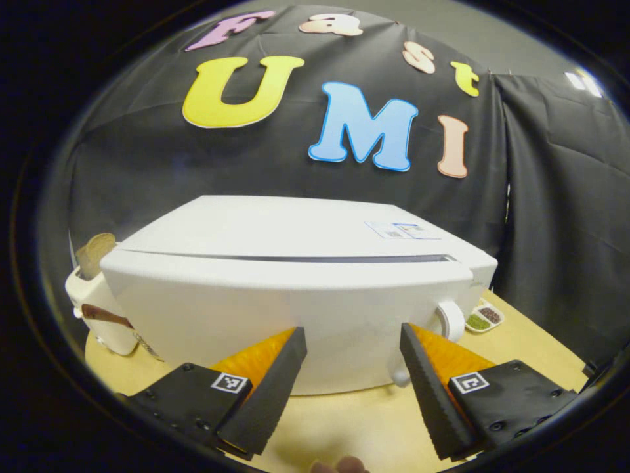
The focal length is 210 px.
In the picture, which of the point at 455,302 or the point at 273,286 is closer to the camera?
the point at 273,286

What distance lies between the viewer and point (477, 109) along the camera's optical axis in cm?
62.7

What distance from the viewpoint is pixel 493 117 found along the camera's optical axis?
63.5 cm

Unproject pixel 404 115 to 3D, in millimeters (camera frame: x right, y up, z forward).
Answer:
(294, 498, 586)

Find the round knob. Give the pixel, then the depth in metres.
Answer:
(451, 320), 0.150 metres

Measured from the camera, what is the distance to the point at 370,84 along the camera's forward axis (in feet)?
1.66

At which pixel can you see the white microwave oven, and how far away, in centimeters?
(300, 289), 14.2 centimeters

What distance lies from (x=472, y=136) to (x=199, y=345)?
1182 millimetres

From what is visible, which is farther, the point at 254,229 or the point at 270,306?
the point at 254,229

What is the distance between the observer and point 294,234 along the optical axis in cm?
22.1

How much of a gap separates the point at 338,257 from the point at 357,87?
0.67 metres

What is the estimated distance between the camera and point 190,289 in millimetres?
136

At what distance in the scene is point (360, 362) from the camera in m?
0.19

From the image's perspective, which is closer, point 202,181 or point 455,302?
point 455,302

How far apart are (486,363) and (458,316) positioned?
0.332 feet

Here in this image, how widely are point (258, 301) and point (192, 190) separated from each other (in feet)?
1.67

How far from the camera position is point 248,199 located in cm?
38.3

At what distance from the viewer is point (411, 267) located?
0.17 meters

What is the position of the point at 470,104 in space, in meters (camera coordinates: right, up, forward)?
(0.706, 0.756, 0.610)
